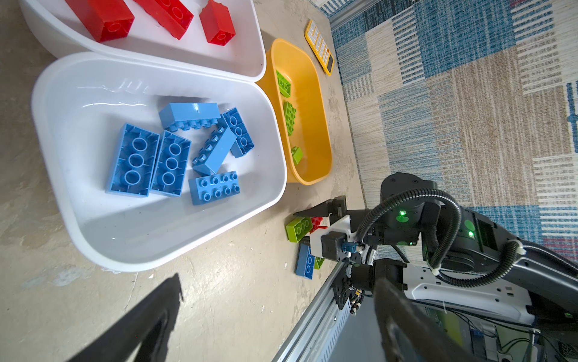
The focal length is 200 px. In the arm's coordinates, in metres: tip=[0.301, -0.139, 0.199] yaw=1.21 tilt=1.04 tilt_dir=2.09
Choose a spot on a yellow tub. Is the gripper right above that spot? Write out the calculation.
Yellow tub: pixel (287, 59)
Going straight down, the gripper lands at: (144, 260)
Gap right in the picture ~ 0.191 m
Gap up in the picture ~ 0.344 m
Picture right, in the arm's axes = (cos(yaw), sin(yaw)) = (cos(1.21), sin(1.21)) = (0.353, 0.936)
Picture up, in the arm's axes = (-sin(yaw), cos(yaw)) = (-0.936, 0.353)
Move = gap right * picture right + gap up * picture up = 0.191 * (0.353, 0.936) + 0.344 * (-0.936, 0.353) = (-0.255, 0.300) m
Goal = tip + move = (0.301, -0.139) + (-0.255, 0.300) = (0.046, 0.161) m
Distance to move = sqrt((-0.255)**2 + 0.300**2) = 0.394 m
Lined up (within 0.02 m)? 0.394 >= 0.02, so no
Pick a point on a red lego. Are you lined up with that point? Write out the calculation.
Red lego: pixel (215, 17)
Going straight down, the gripper lands at: (144, 260)
Gap right in the picture ~ 0.031 m
Gap up in the picture ~ 0.301 m
Picture right, in the arm's axes = (cos(yaw), sin(yaw)) = (cos(1.21), sin(1.21)) = (0.353, 0.936)
Picture up, in the arm's axes = (-sin(yaw), cos(yaw)) = (-0.936, 0.353)
Move = gap right * picture right + gap up * picture up = 0.031 * (0.353, 0.936) + 0.301 * (-0.936, 0.353) = (-0.271, 0.135) m
Goal = tip + move = (0.301, -0.139) + (-0.271, 0.135) = (0.030, -0.004) m
Distance to move = sqrt((-0.271)**2 + 0.135**2) = 0.303 m
Lined up (within 0.02 m)? 0.303 >= 0.02, so no
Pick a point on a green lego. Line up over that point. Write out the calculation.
Green lego: pixel (299, 227)
Going straight down, the gripper lands at: (144, 260)
Gap right in the picture ~ 0.260 m
Gap up in the picture ~ 0.037 m
Picture right, in the arm's axes = (cos(yaw), sin(yaw)) = (cos(1.21), sin(1.21)) = (0.353, 0.936)
Picture up, in the arm's axes = (-sin(yaw), cos(yaw)) = (-0.936, 0.353)
Move = gap right * picture right + gap up * picture up = 0.260 * (0.353, 0.936) + 0.037 * (-0.936, 0.353) = (0.057, 0.256) m
Goal = tip + move = (0.301, -0.139) + (0.057, 0.256) = (0.358, 0.117) m
Distance to move = sqrt(0.057**2 + 0.256**2) = 0.262 m
Lined up to begin with (within 0.02 m)? 0.262 >= 0.02, so no
